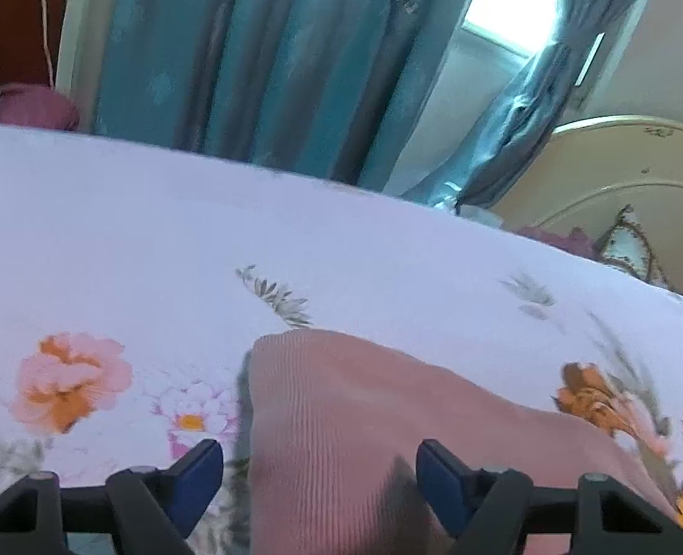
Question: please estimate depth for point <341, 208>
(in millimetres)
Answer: 397 mm

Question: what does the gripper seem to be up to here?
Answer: handling or folding a pink cloth

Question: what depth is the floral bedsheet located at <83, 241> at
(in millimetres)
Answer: 263 mm

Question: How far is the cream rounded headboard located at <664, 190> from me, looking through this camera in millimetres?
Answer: 1266 mm

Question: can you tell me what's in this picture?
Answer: a gripper is held over a pink ribbed piece of fabric lying on a white flower-print bedsheet, with blue-grey curtains, a window and a cream headboard in the background.

